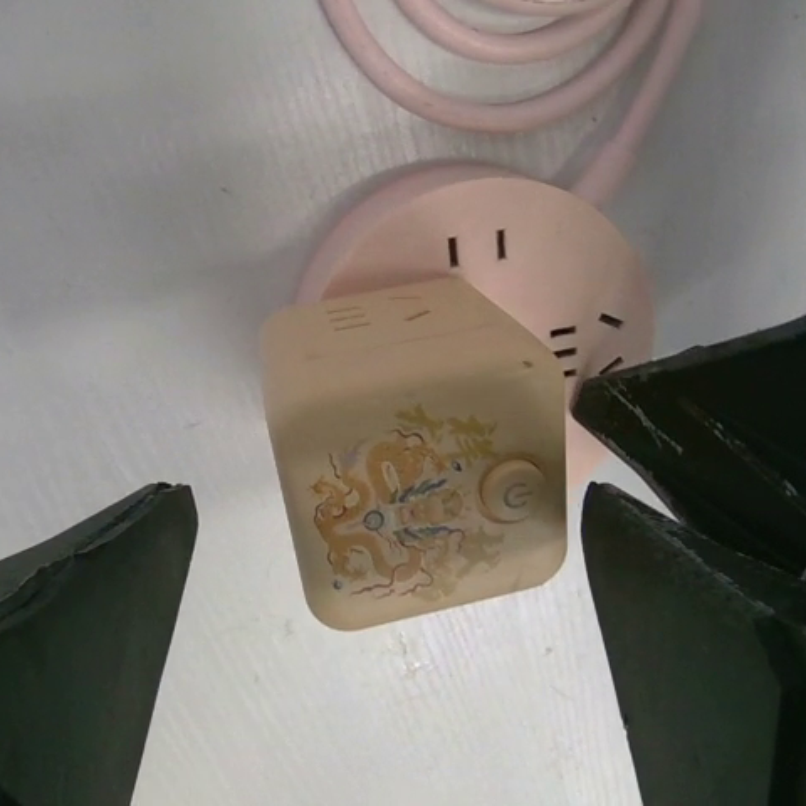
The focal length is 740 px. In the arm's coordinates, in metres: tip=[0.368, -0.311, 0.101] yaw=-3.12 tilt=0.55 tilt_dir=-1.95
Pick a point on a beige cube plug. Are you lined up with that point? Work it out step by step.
Beige cube plug: at (417, 455)
Going straight down, the gripper lands at: (378, 496)
Error right in the picture ≈ 0.006 m
Error up in the picture ≈ 0.012 m
Picture right, in the arm's axes = (cos(yaw), sin(yaw)) = (cos(-3.12), sin(-3.12)) = (-1.000, -0.022)
Picture up, in the arm's axes = (-sin(yaw), cos(yaw)) = (0.022, -1.000)
Move = error right × picture right + error up × picture up = 0.006 × (-1.000, -0.022) + 0.012 × (0.022, -1.000) = (-0.006, -0.012) m
Goal = tip + move = (0.368, -0.311) + (-0.006, -0.012) = (0.362, -0.323) m
Length of the move = √((-0.006)² + (-0.012)²) = 0.013 m
Lined up (within 0.02 m)? 0.013 < 0.02, so yes
